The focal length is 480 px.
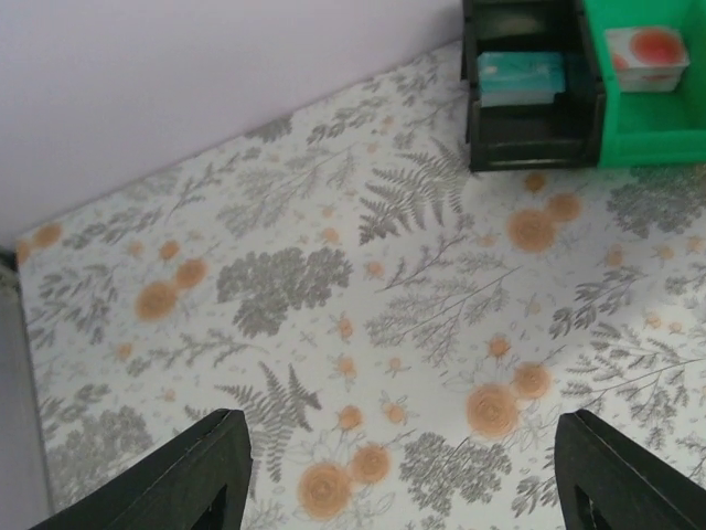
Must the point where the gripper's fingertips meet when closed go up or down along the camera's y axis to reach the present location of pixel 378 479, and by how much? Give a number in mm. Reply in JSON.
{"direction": "down", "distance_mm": 133}

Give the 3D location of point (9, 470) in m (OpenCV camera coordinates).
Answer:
(-0.294, 0.177, 0.435)

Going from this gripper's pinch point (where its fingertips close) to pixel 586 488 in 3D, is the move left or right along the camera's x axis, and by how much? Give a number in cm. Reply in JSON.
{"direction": "right", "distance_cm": 2.9}

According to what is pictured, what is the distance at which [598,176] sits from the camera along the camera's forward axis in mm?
452

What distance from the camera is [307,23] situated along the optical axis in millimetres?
473

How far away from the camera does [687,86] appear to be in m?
0.454

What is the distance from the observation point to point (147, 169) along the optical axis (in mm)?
542

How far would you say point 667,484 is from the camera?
0.193 ft

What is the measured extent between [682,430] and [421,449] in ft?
0.665

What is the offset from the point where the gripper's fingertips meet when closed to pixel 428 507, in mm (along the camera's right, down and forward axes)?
(47, 149, 262)

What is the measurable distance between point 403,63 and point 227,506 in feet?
1.827

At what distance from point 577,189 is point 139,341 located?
1.446ft

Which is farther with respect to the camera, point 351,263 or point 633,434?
point 351,263

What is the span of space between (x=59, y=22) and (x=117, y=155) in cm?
14.3

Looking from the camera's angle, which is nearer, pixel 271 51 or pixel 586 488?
pixel 586 488

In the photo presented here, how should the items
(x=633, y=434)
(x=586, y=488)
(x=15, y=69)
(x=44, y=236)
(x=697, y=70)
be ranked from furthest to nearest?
1. (x=44, y=236)
2. (x=697, y=70)
3. (x=15, y=69)
4. (x=633, y=434)
5. (x=586, y=488)

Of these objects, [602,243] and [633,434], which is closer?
[633,434]

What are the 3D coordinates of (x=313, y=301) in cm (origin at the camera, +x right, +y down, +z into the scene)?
(-3.5, 3.4, 44.6)

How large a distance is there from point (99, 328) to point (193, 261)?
0.344 feet

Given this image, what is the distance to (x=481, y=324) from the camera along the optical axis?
41.0 cm

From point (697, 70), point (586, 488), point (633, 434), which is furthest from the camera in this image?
point (697, 70)

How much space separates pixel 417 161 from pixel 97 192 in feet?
1.137

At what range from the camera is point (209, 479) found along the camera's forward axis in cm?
7.9

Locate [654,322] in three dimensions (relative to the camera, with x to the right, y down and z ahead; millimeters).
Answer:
(257, 49, 383)

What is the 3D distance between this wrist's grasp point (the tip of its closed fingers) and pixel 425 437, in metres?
0.306

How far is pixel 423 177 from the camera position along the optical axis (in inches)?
19.11

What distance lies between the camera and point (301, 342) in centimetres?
43.1
